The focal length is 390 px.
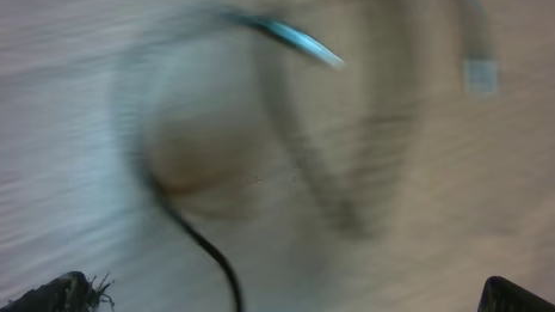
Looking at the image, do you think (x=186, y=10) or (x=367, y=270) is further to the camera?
(x=367, y=270)

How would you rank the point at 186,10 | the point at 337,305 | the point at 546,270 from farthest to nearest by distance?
the point at 546,270, the point at 337,305, the point at 186,10

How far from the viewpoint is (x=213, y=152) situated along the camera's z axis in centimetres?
24.2

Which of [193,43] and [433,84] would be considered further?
[433,84]

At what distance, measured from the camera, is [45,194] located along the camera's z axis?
0.734 feet

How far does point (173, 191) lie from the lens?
0.239 meters

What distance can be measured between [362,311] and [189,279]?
12.5cm

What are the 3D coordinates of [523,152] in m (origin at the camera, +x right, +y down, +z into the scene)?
(0.194, -0.003, 0.296)

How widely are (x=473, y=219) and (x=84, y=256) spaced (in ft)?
0.886

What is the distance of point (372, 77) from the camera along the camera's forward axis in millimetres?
262

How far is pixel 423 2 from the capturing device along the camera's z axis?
0.266 metres

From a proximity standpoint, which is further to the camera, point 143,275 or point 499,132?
point 499,132

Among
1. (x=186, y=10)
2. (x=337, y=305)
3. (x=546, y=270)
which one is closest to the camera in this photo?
(x=186, y=10)

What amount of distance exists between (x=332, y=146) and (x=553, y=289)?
0.772 ft

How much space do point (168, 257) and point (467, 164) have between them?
0.221 meters

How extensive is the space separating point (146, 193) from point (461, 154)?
22.2 centimetres

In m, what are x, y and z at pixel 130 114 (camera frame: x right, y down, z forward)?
(-0.086, -0.025, 0.230)

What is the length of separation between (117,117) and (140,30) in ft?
0.172

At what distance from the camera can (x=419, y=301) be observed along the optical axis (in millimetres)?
286

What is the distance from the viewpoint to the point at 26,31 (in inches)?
8.46

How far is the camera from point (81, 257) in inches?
9.08

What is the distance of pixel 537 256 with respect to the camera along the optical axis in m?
0.308

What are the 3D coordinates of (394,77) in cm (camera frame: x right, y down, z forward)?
(8.1, -5.5, 26.6)
